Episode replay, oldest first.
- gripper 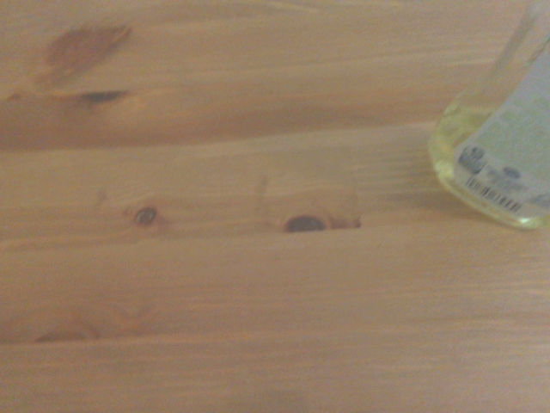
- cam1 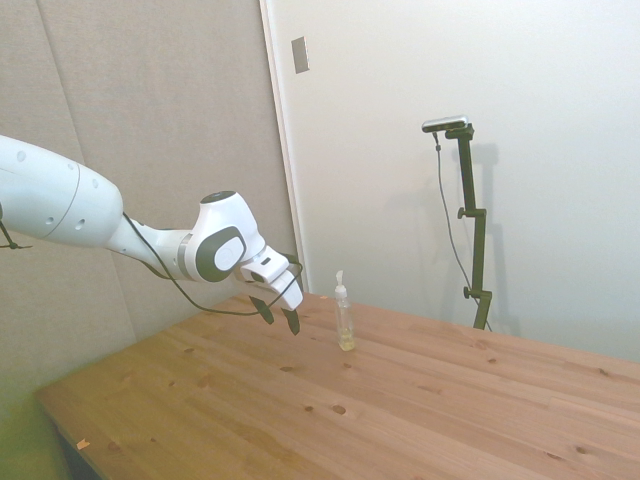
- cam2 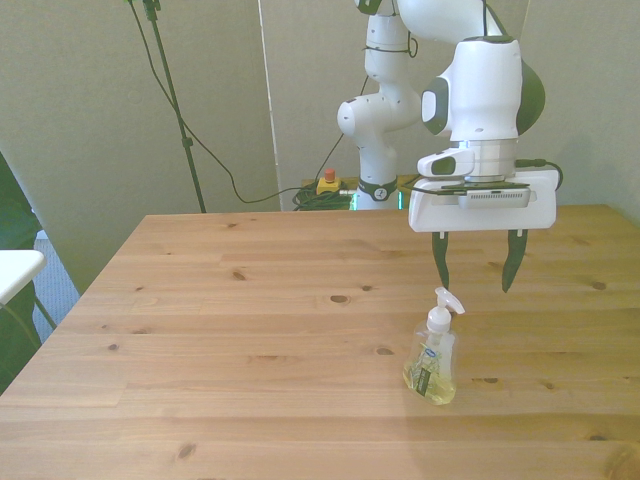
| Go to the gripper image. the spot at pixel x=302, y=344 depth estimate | 0.24 m. |
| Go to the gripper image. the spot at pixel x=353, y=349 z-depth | 0.24 m. |
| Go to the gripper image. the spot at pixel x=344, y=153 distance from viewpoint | 0.27 m. |
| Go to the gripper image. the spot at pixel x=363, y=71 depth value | 0.29 m. |
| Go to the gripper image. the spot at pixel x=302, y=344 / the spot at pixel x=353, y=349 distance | 0.02 m. |
